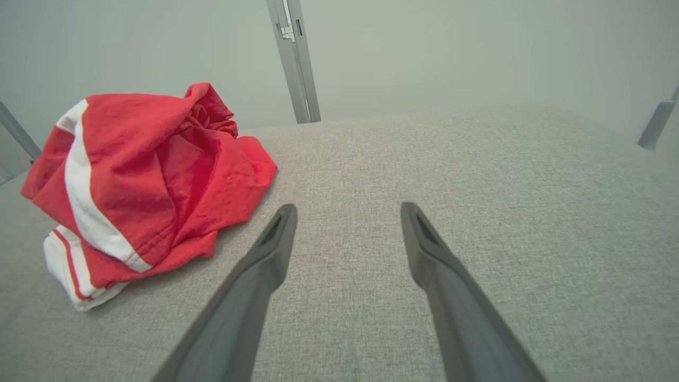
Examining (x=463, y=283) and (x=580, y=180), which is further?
(x=580, y=180)

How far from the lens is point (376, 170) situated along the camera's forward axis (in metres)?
0.292

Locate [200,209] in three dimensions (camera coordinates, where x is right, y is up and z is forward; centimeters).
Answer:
(-11.6, -1.7, 21.8)

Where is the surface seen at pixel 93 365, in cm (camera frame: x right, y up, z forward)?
(-16.8, -12.0, 16.9)

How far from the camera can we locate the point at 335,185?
0.277m

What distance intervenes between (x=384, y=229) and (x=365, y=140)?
169mm

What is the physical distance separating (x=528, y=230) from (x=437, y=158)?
12.0 cm

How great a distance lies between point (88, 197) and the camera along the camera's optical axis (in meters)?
0.179

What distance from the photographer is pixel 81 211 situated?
7.10 inches

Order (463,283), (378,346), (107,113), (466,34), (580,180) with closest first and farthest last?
(463,283) → (378,346) → (107,113) → (580,180) → (466,34)

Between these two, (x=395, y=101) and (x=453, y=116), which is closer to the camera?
(x=453, y=116)

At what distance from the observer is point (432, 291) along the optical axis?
76 mm

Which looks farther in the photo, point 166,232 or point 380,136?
point 380,136

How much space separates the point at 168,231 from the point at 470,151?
31.2cm

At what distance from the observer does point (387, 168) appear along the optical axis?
29.1 cm

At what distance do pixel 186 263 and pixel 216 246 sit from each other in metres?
0.026

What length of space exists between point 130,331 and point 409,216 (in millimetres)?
217

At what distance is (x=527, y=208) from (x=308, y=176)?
211 millimetres

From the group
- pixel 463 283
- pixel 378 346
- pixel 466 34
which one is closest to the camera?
pixel 463 283

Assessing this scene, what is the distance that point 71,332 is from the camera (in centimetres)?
18.7

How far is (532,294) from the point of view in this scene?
167 mm

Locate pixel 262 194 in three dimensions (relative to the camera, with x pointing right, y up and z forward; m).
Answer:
(-0.077, -0.005, 0.265)

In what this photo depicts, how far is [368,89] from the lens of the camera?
2.329 feet
